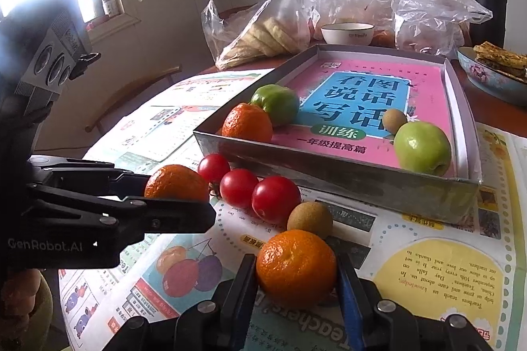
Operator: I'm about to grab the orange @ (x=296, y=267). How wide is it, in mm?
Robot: roughly 35 mm
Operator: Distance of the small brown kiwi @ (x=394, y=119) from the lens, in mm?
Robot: roughly 191 mm
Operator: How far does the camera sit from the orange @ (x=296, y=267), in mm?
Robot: roughly 99 mm
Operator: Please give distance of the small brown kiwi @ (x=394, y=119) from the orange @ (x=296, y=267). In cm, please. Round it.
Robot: roughly 16 cm
